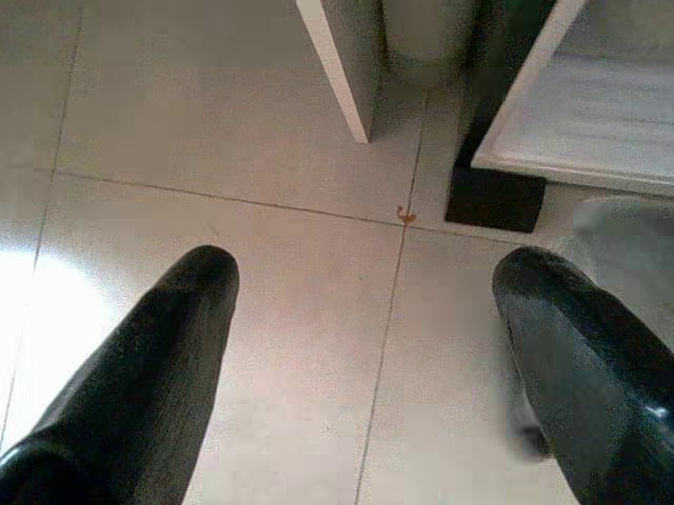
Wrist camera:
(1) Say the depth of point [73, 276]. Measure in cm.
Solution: 66.4 centimeters
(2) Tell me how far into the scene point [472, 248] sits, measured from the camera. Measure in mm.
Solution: 569 millimeters
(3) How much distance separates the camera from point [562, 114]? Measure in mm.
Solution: 474 millimeters
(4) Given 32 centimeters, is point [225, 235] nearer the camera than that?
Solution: No
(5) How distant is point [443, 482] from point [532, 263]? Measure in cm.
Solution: 57.3 centimeters
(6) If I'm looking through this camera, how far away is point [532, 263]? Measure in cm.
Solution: 8.9 centimeters
